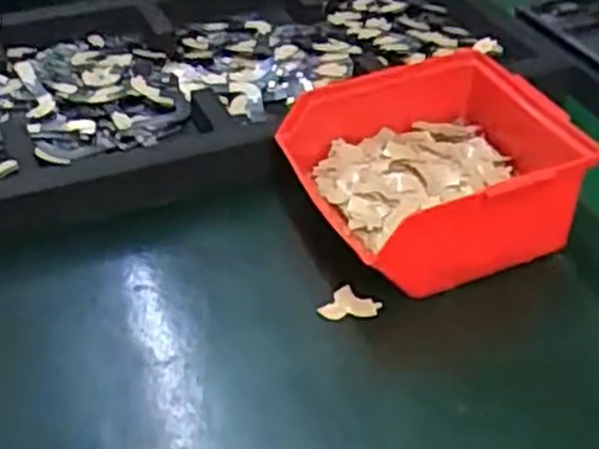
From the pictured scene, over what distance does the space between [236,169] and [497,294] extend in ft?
0.52

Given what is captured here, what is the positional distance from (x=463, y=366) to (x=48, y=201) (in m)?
0.23

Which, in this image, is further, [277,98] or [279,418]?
[277,98]

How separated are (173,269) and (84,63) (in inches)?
8.22

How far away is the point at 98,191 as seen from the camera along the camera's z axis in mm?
443

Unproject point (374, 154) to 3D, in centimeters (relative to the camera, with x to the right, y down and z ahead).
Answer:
(4.4, -4.1, 47.2)

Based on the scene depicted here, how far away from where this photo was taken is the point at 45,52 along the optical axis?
1.850ft

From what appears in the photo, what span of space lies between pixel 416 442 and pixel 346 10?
39.4cm

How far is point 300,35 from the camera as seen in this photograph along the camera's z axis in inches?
23.80

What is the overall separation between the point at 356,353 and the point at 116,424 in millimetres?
119

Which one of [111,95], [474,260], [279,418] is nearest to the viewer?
[279,418]

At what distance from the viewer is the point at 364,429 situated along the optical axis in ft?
1.17

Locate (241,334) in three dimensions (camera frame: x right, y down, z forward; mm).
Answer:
(-28, 54, 398)

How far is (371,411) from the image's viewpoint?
0.36 meters

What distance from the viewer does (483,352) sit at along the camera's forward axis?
39.7 cm

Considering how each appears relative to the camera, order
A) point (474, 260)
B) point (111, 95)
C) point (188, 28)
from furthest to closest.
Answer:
point (188, 28)
point (111, 95)
point (474, 260)

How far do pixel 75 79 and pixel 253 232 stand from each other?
189mm

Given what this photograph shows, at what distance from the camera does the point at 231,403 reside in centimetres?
36.6

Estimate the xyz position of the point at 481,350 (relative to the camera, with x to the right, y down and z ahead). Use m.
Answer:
(0.090, 0.062, 0.399)

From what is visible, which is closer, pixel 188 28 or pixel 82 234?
pixel 82 234

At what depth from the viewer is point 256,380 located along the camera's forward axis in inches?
14.84

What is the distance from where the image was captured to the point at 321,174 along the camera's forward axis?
1.540ft

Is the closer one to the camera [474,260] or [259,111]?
[474,260]
